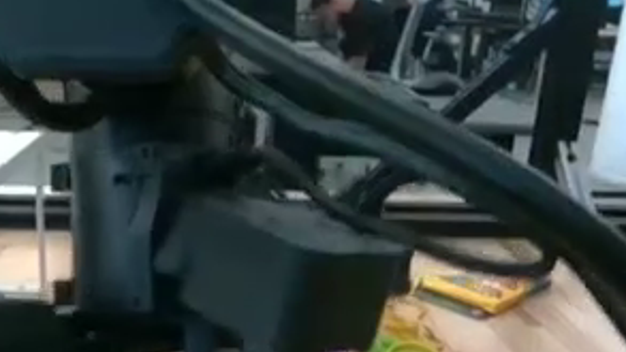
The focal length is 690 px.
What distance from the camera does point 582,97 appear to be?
30.54 inches

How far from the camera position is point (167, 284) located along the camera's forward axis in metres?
0.190

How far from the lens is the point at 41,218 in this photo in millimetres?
558

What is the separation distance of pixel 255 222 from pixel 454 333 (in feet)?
1.348

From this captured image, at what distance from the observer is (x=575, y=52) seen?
2.506 ft

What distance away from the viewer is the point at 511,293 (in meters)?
0.617

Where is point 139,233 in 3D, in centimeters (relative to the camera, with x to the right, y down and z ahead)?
(-4.9, 1.6, 19.1)

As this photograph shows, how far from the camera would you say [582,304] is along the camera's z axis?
0.632m

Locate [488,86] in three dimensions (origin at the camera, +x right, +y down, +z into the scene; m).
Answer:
(0.172, -0.088, 0.763)

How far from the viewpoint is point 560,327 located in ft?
1.899

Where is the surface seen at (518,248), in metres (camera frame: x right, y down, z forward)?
(0.207, 0.078, 0.762)

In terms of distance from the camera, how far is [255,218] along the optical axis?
177 millimetres

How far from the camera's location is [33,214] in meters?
0.726
